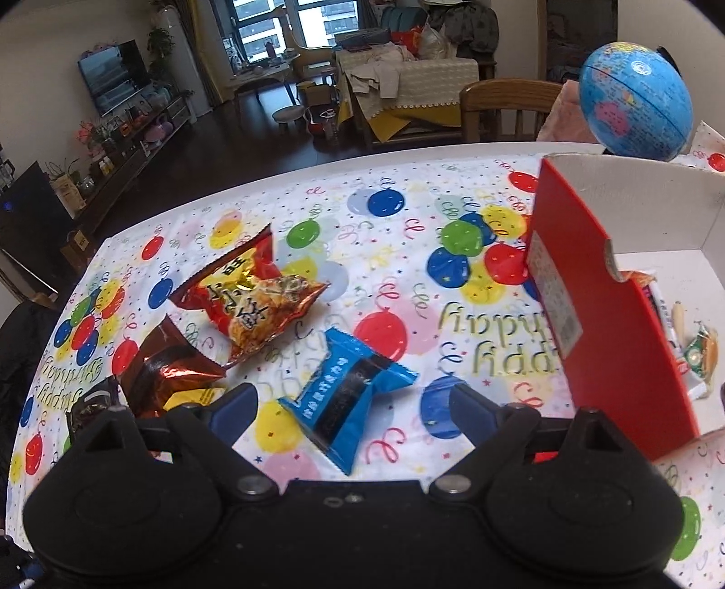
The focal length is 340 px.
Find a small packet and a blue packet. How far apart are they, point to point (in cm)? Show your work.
Small packet: pixel (243, 291), depth ≈ 23.2 cm
Blue packet: pixel (331, 410), depth ≈ 19.3 cm
Gap in the image plane ≈ 9.8 cm
Depth gap = 23.2 − 19.3 = 3.9 cm
Total distance = √(gap in the image plane² + depth gap²) = √(9.8² + 3.9²) = 10.5 cm
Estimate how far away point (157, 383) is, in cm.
21.6
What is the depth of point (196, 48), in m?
2.987
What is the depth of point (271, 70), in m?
2.581
